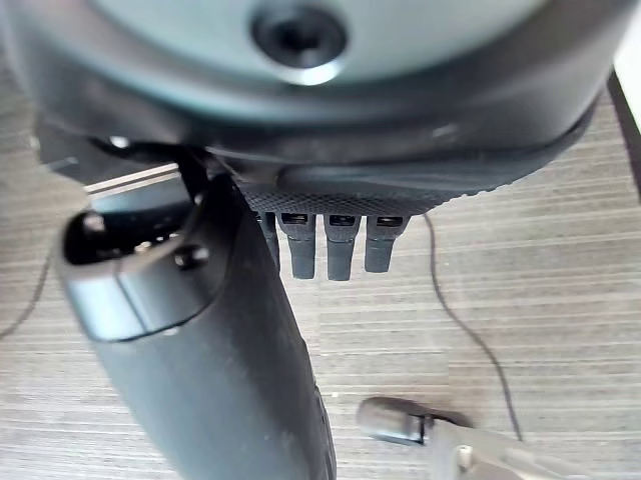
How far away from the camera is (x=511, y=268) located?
58.7 cm

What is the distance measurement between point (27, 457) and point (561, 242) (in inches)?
50.52

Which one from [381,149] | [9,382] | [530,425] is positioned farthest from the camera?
[9,382]

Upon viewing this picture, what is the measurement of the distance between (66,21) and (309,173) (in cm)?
4.6

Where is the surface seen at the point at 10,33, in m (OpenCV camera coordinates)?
(-0.047, -0.033, 0.045)

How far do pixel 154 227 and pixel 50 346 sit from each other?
0.987m

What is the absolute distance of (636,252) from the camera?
1.794ft

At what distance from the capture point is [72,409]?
2.328 ft

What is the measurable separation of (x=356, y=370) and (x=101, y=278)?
2.026ft

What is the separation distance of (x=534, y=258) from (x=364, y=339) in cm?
36.4

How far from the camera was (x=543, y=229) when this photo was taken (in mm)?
587

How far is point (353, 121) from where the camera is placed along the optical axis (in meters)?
0.056

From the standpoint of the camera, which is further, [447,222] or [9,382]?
[9,382]

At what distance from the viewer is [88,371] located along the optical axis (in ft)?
2.368

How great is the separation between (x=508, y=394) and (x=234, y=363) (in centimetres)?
65.1

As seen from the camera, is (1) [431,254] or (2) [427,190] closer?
(2) [427,190]

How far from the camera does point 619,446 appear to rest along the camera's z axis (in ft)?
1.659

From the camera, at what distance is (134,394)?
0.063 meters

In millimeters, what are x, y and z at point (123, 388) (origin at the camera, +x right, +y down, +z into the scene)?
(-41, 29, 63)

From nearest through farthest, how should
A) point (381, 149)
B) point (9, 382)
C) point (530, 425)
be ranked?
point (381, 149), point (530, 425), point (9, 382)

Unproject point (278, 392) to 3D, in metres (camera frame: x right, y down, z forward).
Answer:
(-0.010, 0.036, 0.076)

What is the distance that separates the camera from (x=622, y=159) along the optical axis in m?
0.581

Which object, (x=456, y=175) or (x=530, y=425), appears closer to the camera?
(x=456, y=175)
